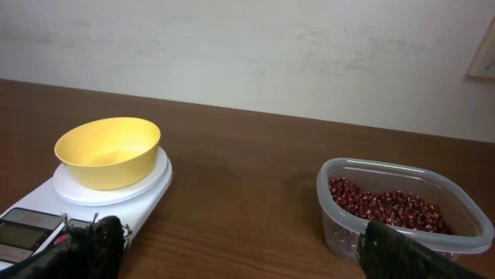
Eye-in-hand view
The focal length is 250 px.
The bowl at (107, 149): how far in front of the fingers, along the direction the hand points?
1: 24.7 centimeters
2: 39.8 centimeters
1
fingers to the scale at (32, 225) how far
1: 52.6 centimeters
2: 16.9 centimeters
3: 9.6 centimeters
4: 29.8 centimeters
4
is the bowl at (107, 149) on the gripper's right side
1: Yes
2: No
2
